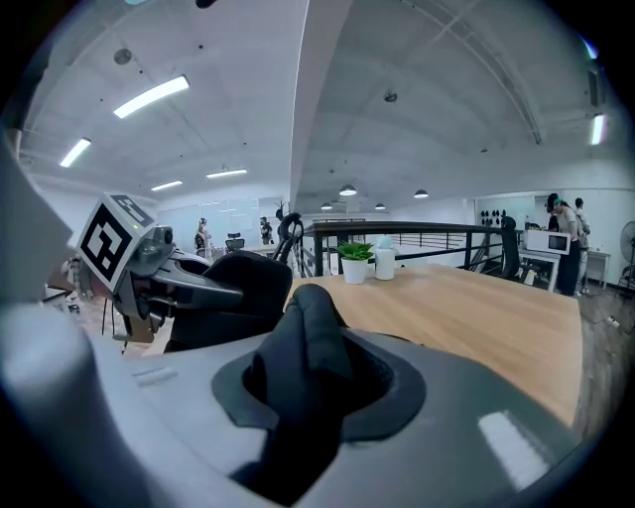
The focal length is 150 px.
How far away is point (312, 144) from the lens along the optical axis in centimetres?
375.2

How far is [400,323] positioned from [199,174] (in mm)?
6801

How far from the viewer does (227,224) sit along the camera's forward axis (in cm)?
495.9

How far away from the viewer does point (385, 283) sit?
22.89 inches

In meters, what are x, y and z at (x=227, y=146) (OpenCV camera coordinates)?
(-2.647, -3.161, 3.459)

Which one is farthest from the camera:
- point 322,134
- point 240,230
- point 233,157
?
point 240,230

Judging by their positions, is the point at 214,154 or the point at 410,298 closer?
the point at 410,298

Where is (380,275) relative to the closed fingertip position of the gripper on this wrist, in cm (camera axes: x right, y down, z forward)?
(27.8, 4.1, 50.7)

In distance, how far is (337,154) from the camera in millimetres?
4297

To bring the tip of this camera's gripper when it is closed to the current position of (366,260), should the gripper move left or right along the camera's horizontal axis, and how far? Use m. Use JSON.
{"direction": "right", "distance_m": 0.200}

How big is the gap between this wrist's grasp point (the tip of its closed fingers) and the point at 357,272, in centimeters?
49.8

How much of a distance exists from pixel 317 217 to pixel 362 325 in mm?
7824

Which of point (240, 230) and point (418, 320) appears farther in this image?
point (240, 230)

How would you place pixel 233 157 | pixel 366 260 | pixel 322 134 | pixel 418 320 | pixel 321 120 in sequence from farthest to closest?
1. pixel 233 157
2. pixel 322 134
3. pixel 321 120
4. pixel 366 260
5. pixel 418 320

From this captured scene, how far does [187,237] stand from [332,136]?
6.129m

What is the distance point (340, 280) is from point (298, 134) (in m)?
1.801

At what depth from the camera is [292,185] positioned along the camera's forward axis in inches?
134.16

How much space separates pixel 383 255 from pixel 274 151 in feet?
16.847

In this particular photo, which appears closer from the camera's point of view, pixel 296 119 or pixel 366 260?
pixel 366 260

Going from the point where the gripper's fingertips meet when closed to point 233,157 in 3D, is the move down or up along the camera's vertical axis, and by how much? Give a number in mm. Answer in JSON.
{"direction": "up", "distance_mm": 3224}

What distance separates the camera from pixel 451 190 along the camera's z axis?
14.354ft

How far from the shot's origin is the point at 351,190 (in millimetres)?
4227

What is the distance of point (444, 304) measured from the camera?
13.95 inches

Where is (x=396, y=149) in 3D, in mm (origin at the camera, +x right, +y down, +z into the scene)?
(2515, -3334, 3891)

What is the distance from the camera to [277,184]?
16.808 ft

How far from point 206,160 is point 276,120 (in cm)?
286.7

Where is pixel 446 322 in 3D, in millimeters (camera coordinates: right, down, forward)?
(307, 165, 271)
